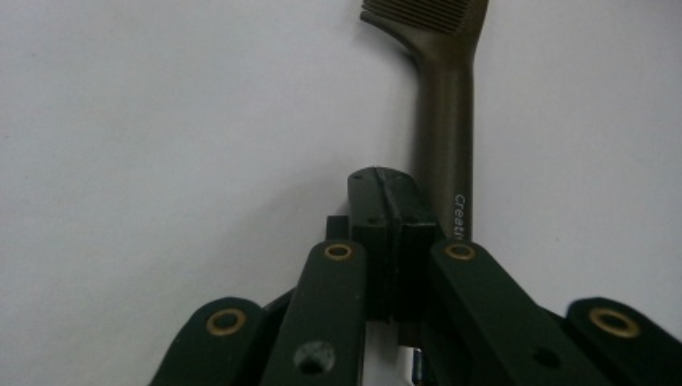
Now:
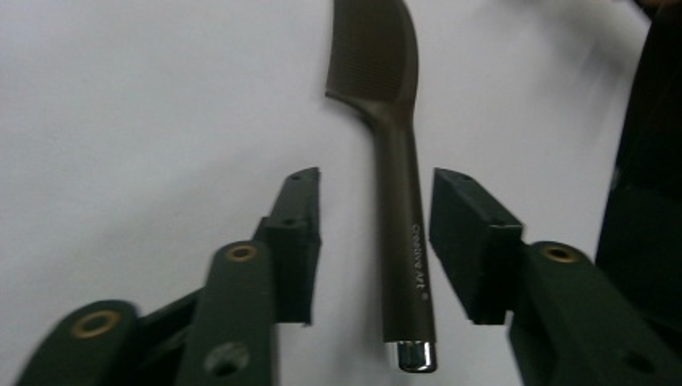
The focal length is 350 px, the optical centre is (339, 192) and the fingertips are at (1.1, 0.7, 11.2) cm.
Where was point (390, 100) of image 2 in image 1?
[445, 31]
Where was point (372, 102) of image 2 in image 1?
[421, 31]
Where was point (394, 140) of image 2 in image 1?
[443, 83]
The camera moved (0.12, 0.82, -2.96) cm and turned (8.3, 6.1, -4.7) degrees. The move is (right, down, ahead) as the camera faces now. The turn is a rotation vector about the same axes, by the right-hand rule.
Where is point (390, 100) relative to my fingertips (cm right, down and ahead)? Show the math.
Match in image 1: (445, 31)
Lens distortion: small, but the point shifts too little to triangulate reliably
Depth by eye ≈ 17.1 cm
Right of the camera = (x - centre x) * depth / focal length = (390 - 339) * 17.1 / 350 = 2.5 cm
Down from the camera = (y - centre y) * depth / focal length = (100 - 192) * 17.1 / 350 = -4.5 cm
Offset = (right, down, depth) - fingertips = (2.5, -4.5, 17.1) - (1.1, 0.7, 11.2) = (1.4, -5.2, 5.9) cm
Between the fingers? no
